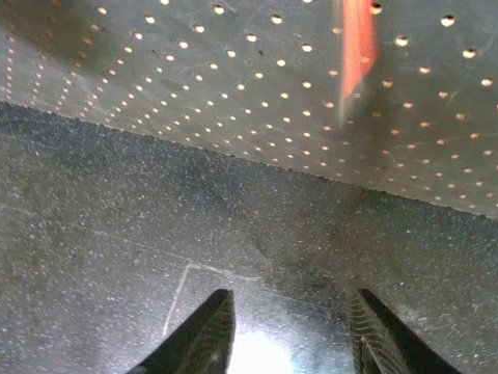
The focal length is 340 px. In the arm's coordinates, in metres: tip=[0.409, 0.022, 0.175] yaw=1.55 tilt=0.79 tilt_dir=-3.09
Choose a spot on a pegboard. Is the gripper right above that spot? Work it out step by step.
Pegboard: pixel (481, 133)
Spot straight below the gripper: (309, 293)
Error right in the image: about 0.089 m
Error up in the image: about 0.080 m
Image right, in the arm's axes = (cos(yaw), sin(yaw)) = (cos(1.55), sin(1.55)) = (0.021, 1.000)
Image up, in the arm's axes = (-sin(yaw), cos(yaw)) = (-1.000, 0.021)
Move = error right * image right + error up * image up = 0.089 * (0.021, 1.000) + 0.080 * (-1.000, 0.021) = (-0.078, 0.091) m
Goal = tip + move = (0.409, 0.022) + (-0.078, 0.091) = (0.331, 0.113) m
Length of the move = sqrt((-0.078)^2 + 0.091^2) = 0.120 m
Lined up (within 0.02 m)? 0.120 >= 0.02, so no
